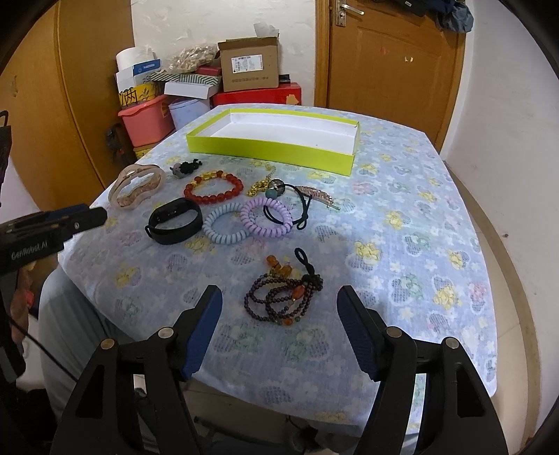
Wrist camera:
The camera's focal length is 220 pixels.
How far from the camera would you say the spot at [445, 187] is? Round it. 10 inches
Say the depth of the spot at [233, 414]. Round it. 17 inches
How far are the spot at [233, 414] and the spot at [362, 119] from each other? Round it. 33 inches
